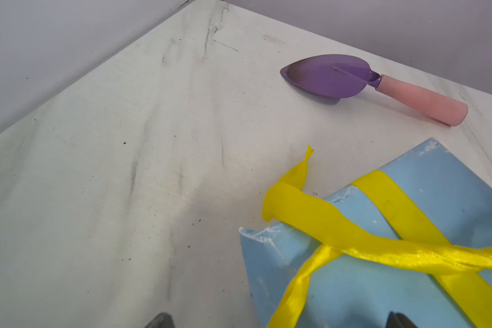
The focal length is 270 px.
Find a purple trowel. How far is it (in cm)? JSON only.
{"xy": [333, 75], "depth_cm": 29.4}
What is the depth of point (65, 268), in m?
0.17
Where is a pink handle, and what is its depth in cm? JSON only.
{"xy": [428, 102], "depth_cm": 29.3}
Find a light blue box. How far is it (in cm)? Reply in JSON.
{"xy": [459, 207], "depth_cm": 13.6}
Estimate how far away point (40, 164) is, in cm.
20.4
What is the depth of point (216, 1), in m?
0.40
